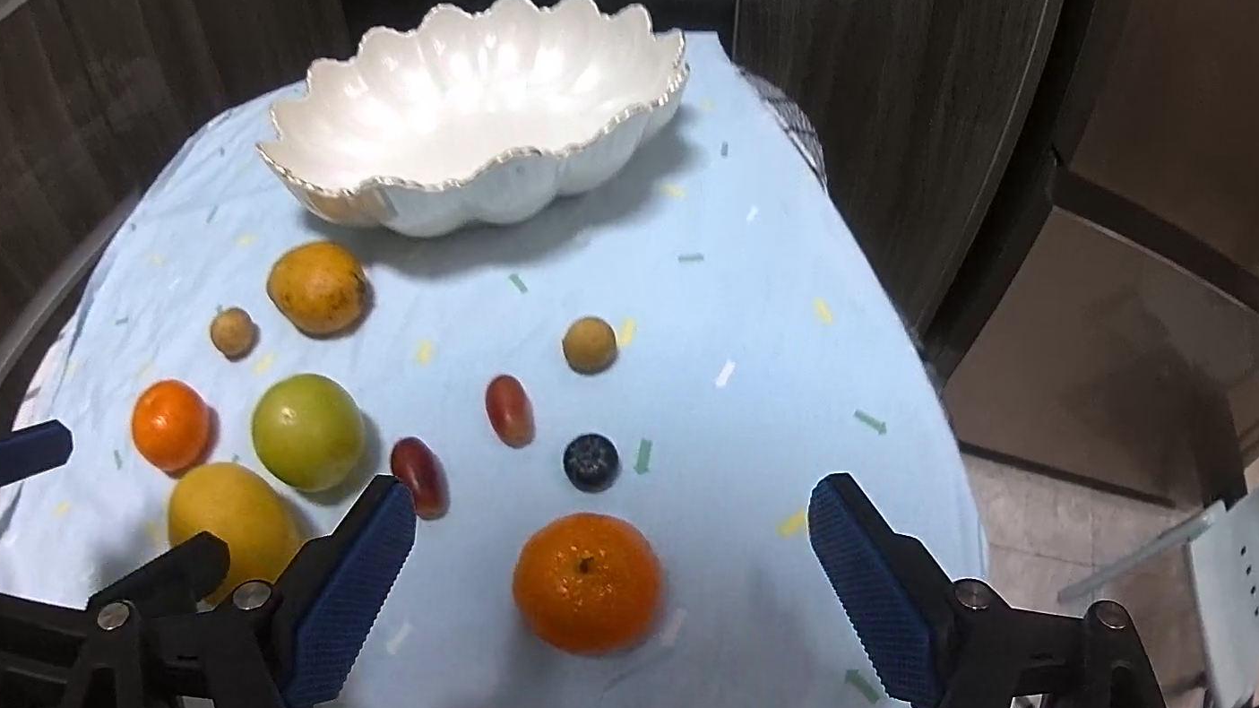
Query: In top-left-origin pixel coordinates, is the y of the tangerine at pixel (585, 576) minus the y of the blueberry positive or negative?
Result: Positive
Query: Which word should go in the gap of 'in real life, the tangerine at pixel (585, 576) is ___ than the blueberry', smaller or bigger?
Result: Bigger
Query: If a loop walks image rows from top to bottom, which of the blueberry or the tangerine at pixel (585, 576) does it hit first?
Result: The blueberry
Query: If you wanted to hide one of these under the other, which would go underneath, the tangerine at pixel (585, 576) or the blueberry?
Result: The blueberry
